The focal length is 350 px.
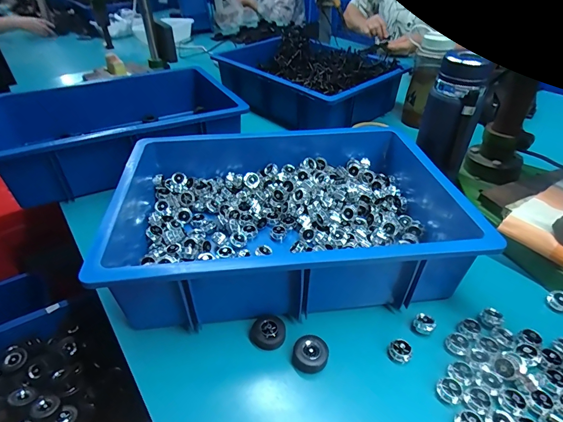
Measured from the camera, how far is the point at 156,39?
4.038 feet

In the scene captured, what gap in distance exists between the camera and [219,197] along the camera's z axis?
604 mm

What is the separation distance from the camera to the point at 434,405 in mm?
349

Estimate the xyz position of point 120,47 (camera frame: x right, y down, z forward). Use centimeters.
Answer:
(-103.9, -105.7, 225.3)

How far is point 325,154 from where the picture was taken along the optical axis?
2.150 feet

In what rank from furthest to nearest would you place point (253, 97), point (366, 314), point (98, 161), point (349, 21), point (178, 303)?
point (349, 21) → point (253, 97) → point (98, 161) → point (366, 314) → point (178, 303)

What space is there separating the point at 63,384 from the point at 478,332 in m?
0.620

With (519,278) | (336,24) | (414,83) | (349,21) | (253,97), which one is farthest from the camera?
(349,21)

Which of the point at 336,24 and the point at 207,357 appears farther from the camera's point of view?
the point at 336,24

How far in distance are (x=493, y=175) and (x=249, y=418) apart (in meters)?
0.568

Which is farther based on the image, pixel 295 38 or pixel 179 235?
pixel 295 38

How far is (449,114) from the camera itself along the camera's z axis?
54.7 cm

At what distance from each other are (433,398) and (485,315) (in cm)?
13.5

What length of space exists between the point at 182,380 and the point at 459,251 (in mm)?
336

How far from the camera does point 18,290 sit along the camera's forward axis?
1.213m

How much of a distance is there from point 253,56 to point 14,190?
772 mm

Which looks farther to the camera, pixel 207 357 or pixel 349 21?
pixel 349 21

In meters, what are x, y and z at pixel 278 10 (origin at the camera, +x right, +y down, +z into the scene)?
(-0.019, -1.416, 2.464)

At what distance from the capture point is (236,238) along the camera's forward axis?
1.680 feet

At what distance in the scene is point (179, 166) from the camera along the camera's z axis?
0.653 m

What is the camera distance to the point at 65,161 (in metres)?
0.691

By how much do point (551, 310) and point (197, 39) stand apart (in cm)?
216.7

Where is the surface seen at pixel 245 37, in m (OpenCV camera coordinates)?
(-0.187, -0.890, 1.790)
